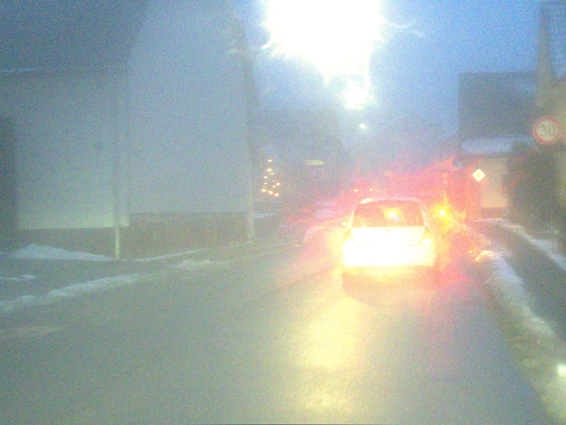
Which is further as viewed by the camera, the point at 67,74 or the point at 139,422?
the point at 67,74

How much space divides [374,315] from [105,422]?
37.3 ft

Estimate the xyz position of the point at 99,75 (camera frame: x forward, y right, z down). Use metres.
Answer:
(28.17, -4.26, -3.16)

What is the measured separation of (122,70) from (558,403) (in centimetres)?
2062

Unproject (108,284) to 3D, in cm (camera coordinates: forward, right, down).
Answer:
(2020, -291, 119)

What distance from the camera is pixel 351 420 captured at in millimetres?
8111

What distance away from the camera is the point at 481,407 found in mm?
8526

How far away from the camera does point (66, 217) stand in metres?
28.5

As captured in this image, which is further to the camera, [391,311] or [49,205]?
[49,205]

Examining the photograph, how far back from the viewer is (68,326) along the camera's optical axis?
2851cm

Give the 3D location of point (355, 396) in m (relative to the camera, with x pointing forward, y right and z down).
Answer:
(8.99, 0.54, 1.36)

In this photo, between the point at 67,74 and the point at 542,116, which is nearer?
the point at 542,116

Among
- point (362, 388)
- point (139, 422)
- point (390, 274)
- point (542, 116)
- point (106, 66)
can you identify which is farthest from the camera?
point (106, 66)

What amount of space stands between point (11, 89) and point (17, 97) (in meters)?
0.23

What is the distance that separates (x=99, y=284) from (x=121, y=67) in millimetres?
8873

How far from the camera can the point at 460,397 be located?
9.04 metres

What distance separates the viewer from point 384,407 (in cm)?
847

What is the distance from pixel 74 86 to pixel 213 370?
62.4 ft

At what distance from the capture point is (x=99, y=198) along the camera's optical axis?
92.4ft

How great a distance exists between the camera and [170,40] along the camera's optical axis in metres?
29.5

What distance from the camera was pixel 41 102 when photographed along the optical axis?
1126 inches

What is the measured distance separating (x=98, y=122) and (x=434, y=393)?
20.2 meters

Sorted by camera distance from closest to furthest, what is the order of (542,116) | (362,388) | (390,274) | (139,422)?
(139,422) < (362,388) < (390,274) < (542,116)
